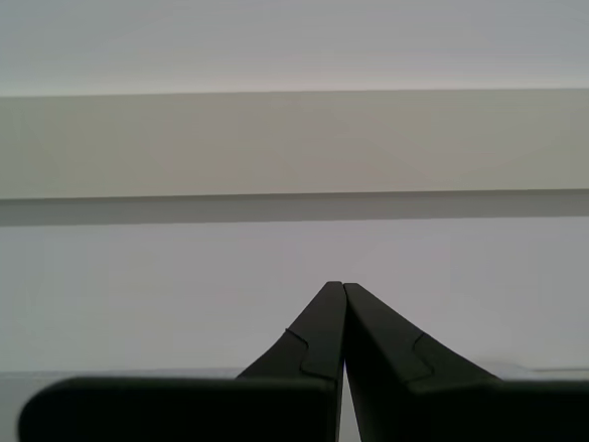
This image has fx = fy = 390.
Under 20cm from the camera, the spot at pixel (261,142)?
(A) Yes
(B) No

B

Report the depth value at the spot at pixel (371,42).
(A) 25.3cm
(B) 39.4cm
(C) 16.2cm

B

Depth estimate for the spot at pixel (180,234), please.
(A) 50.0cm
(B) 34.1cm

A

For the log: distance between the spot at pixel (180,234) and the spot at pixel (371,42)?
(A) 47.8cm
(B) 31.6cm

B

